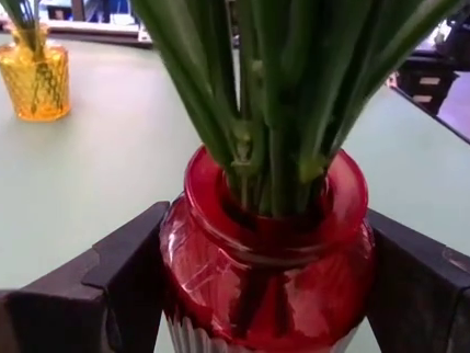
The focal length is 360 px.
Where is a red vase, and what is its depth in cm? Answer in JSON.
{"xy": [270, 281], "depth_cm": 7.2}
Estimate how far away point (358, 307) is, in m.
0.08
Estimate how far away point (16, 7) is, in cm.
35.5
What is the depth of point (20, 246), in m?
0.26
